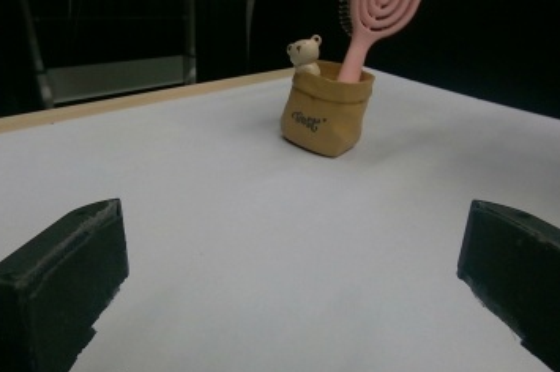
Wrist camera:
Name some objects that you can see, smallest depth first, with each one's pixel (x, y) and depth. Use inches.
1. white bear figurine: [303, 54]; 12.4 in
2. brown fabric pouch: [322, 114]; 12.7 in

